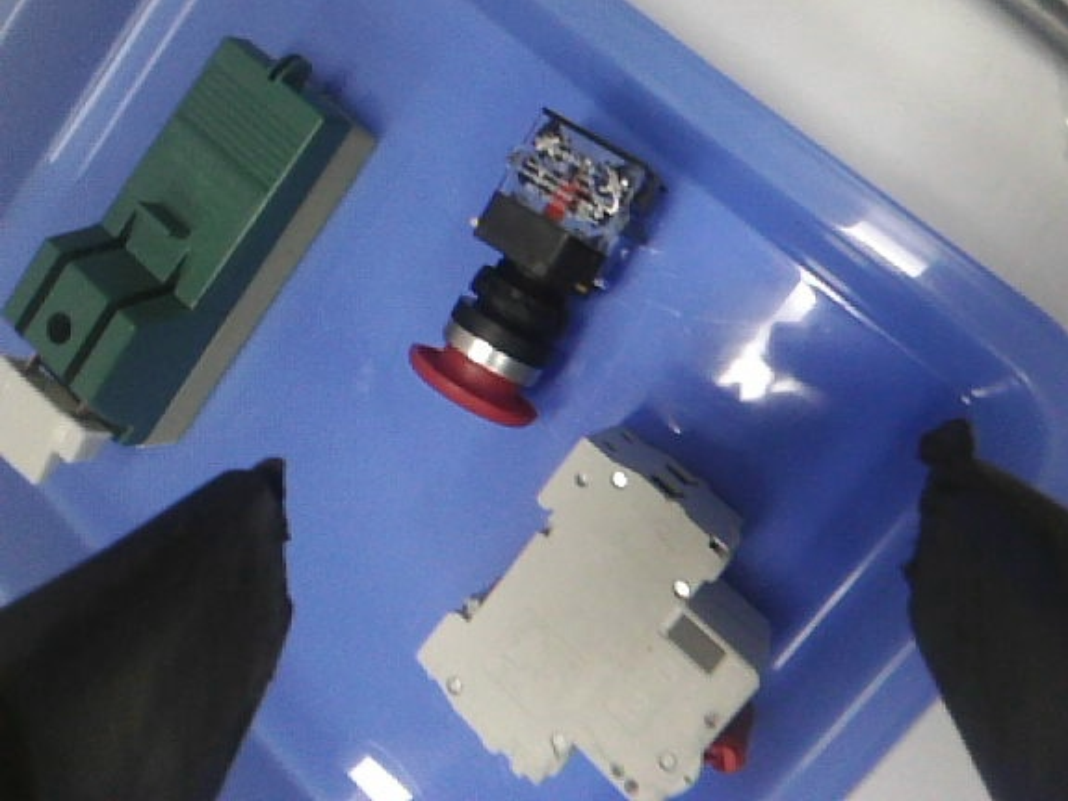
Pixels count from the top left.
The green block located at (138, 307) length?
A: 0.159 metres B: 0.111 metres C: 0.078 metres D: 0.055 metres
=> B
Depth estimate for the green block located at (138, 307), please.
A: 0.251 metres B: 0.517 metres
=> A
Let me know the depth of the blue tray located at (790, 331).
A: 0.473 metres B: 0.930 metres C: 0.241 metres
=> C
